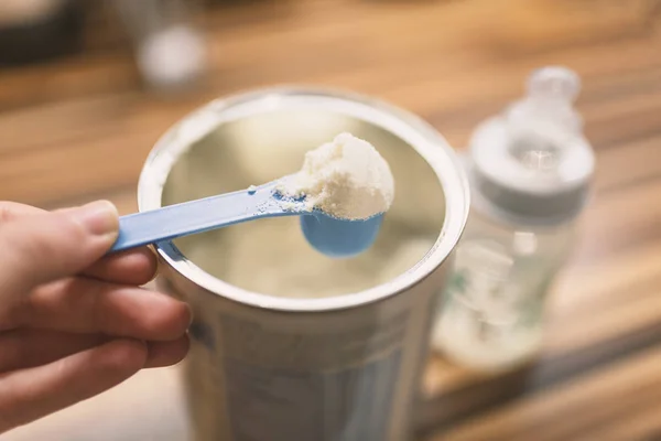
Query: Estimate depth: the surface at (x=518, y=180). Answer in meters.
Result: roughly 0.446 m
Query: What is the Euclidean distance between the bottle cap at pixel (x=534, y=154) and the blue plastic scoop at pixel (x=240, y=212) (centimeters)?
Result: roughly 14.8 cm
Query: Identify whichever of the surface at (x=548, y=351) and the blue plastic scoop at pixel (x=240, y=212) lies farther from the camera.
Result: the surface at (x=548, y=351)
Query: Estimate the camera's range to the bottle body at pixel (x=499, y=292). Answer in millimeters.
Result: roughly 501 mm
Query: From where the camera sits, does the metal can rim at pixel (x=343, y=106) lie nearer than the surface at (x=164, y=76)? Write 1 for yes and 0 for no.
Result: 1
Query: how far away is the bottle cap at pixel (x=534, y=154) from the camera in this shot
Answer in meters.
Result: roughly 0.469 m
